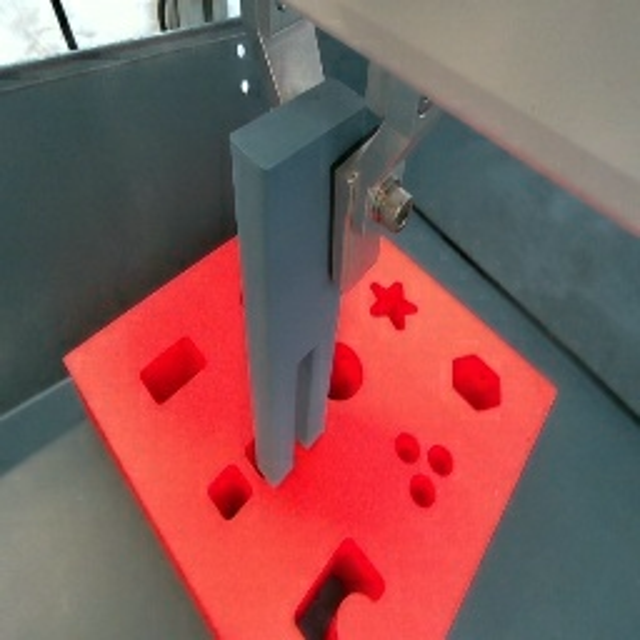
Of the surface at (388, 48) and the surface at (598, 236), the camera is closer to the surface at (388, 48).
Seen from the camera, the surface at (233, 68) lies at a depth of twenty-nine centimetres.
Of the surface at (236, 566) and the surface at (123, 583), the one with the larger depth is the surface at (123, 583).
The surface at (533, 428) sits twenty-five centimetres from the camera.
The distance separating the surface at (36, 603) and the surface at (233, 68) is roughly twenty-eight centimetres.
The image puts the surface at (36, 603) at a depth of twenty-one centimetres.
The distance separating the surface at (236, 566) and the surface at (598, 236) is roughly thirty-six centimetres.
